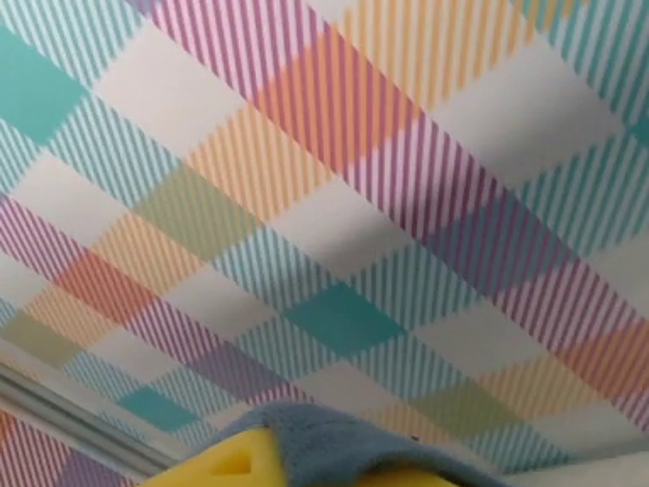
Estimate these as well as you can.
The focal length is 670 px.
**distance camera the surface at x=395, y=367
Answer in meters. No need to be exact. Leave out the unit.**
0.67

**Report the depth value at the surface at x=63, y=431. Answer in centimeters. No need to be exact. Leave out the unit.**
89

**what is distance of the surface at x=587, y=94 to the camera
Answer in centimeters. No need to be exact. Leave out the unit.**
41

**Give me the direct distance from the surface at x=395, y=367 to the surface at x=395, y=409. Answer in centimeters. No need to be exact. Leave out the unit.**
8

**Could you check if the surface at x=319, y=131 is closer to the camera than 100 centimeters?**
yes

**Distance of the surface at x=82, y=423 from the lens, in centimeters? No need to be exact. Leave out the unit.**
90

